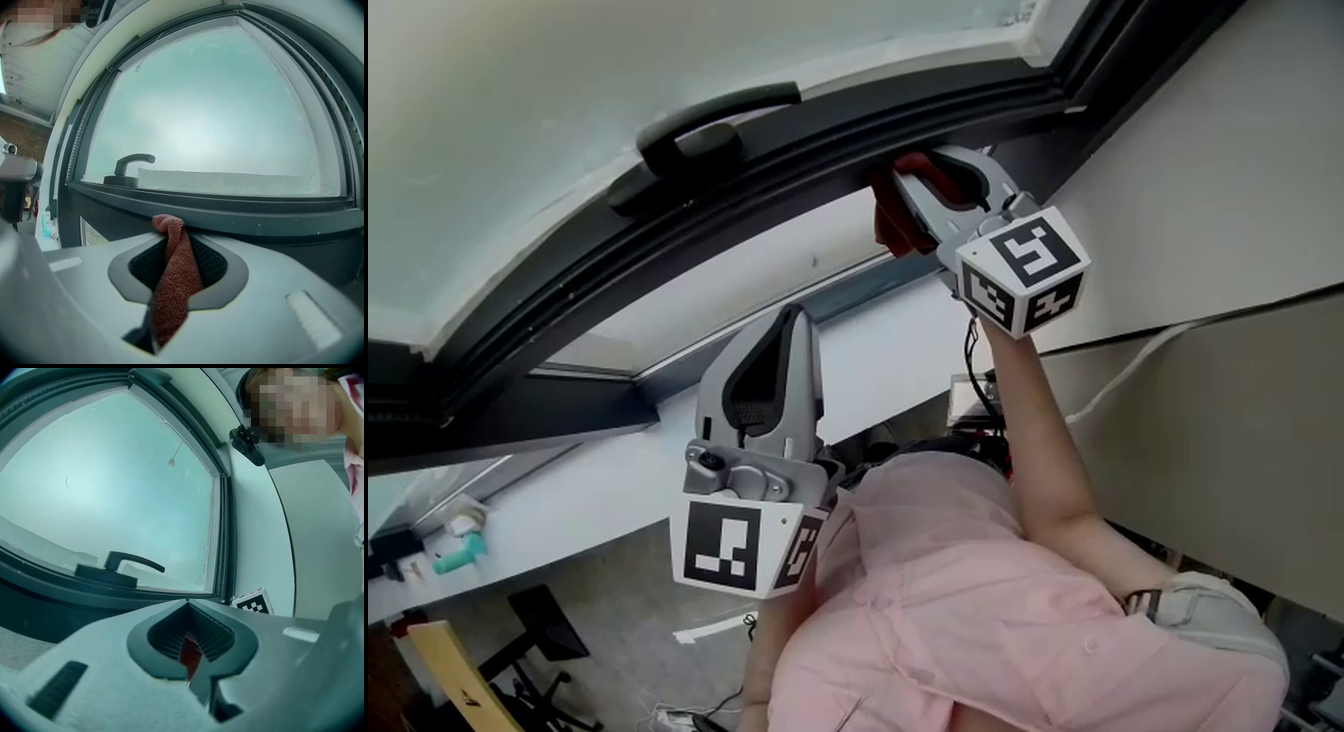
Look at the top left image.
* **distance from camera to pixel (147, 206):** 11.7cm
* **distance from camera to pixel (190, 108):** 20.8cm
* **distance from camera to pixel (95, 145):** 41.4cm
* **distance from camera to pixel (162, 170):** 21.9cm
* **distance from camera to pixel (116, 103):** 38.6cm
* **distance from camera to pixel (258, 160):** 14.5cm
